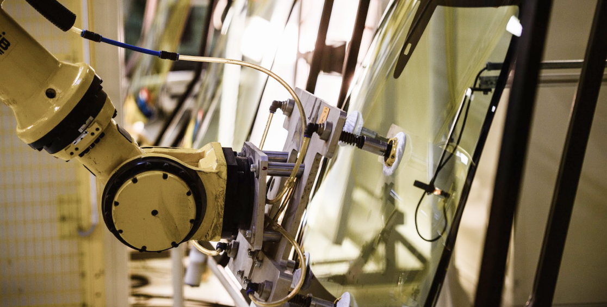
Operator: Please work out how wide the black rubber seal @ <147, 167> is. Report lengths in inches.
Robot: 7.7in
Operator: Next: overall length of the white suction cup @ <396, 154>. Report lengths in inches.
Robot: 3.6in
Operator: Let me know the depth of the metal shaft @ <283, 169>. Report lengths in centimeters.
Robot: 101.9cm
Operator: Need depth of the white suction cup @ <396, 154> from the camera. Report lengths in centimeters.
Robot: 100.8cm
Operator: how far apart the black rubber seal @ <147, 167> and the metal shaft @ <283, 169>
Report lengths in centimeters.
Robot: 26.5cm
